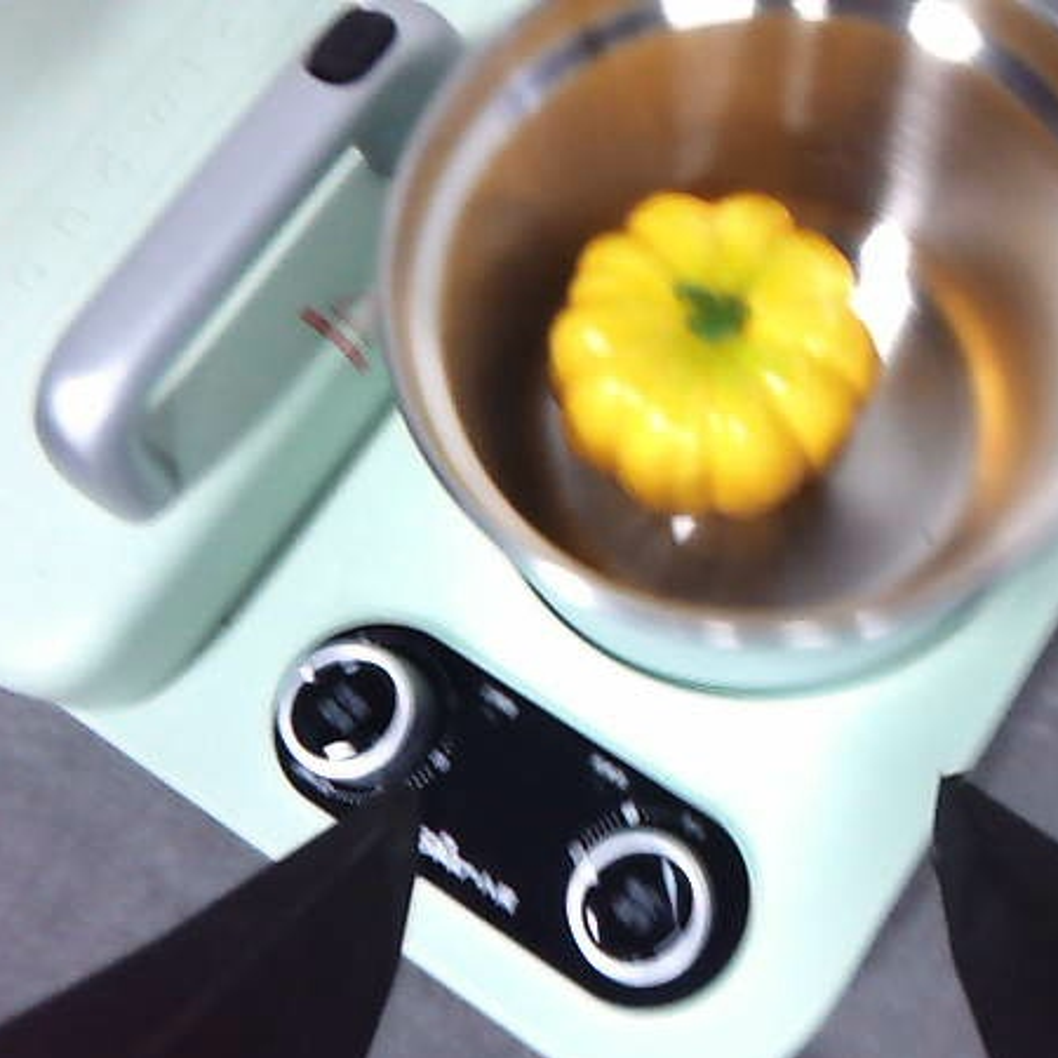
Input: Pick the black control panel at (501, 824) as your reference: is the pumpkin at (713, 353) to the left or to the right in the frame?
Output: right
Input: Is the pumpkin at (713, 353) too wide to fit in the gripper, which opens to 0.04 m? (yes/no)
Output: yes
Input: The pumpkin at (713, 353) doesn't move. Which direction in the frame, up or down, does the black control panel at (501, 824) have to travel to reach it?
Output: up
